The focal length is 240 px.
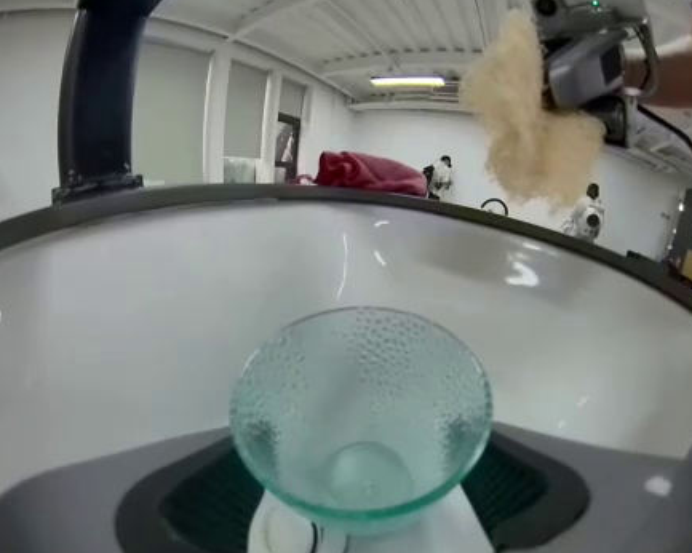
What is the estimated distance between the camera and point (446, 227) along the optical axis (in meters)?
0.209

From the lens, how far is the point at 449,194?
427.1cm

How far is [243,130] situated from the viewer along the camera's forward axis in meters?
3.308

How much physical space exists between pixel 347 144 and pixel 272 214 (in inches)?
226.75

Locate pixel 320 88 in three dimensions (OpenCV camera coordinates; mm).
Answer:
(-514, -3558, 4044)

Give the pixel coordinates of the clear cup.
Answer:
(361, 408)

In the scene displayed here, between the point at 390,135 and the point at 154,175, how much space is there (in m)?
4.177

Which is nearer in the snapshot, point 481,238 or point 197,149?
point 481,238

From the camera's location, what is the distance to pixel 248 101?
3181 millimetres

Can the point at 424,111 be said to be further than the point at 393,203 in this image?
Yes

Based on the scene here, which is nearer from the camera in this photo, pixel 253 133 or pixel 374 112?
pixel 253 133

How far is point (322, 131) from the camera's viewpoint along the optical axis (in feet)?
14.744

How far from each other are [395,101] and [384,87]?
1.165 feet

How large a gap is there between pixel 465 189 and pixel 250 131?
3.770m

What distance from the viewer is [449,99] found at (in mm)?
3555

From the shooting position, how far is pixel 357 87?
13.845 ft

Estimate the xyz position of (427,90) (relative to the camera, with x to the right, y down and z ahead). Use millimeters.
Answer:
(1371, -3353, 3666)

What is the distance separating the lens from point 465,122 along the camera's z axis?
3787mm
